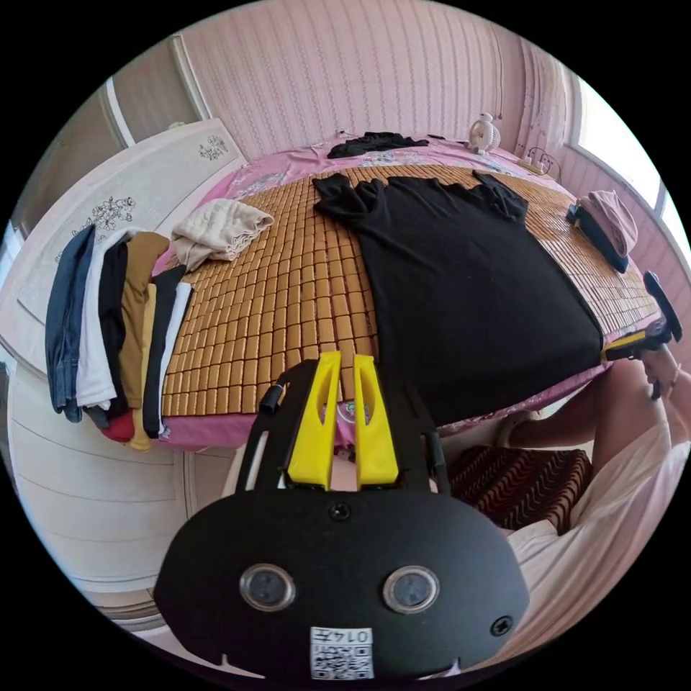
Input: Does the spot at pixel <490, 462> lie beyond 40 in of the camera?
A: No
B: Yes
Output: A: No
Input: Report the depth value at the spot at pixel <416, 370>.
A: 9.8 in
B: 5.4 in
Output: A: 9.8 in
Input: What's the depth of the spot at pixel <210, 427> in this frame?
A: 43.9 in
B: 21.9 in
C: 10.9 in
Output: C: 10.9 in
